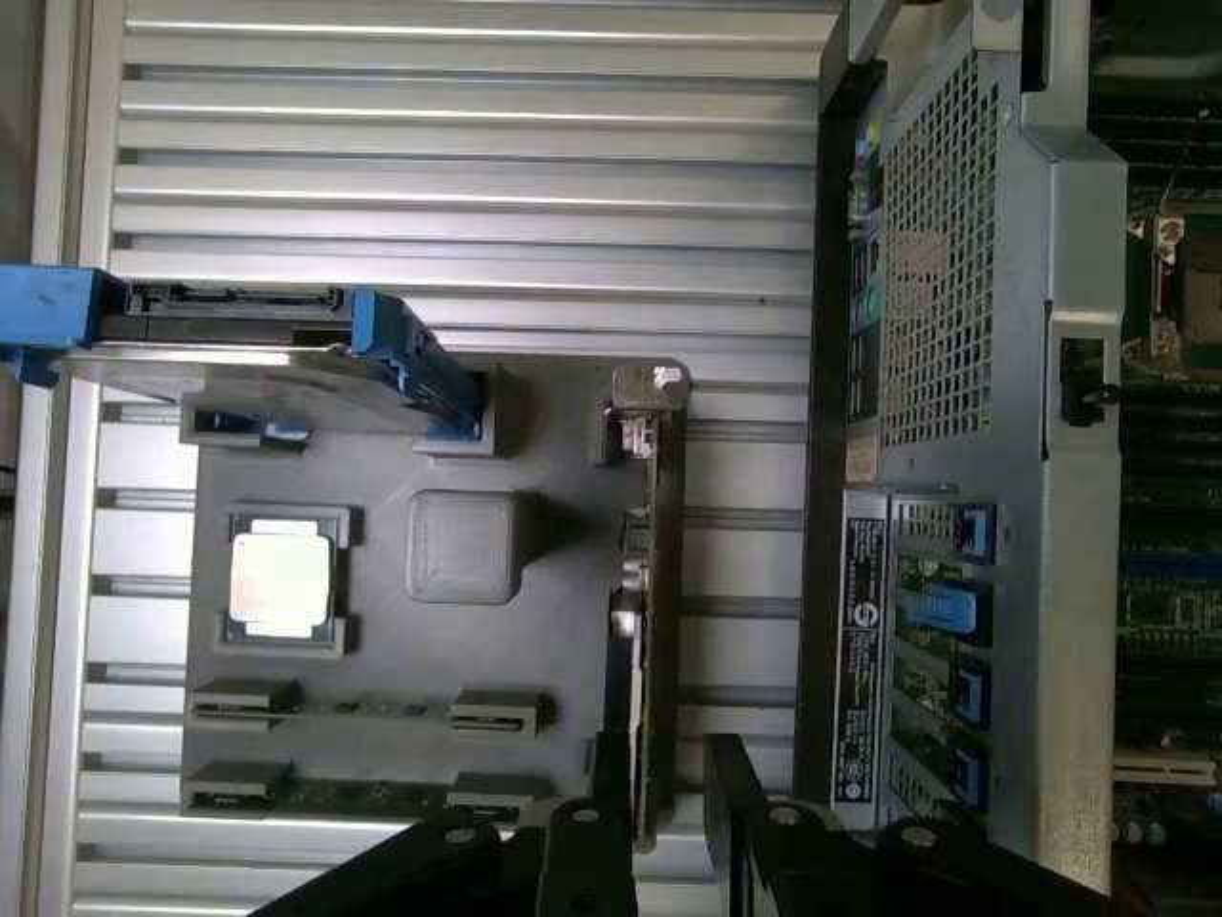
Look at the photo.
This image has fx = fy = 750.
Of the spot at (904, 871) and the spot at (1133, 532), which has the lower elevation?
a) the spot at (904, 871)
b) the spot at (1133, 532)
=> b
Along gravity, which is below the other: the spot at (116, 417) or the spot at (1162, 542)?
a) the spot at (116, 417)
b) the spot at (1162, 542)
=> a
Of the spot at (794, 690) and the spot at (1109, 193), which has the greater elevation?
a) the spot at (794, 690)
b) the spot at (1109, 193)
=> b
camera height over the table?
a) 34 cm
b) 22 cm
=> a
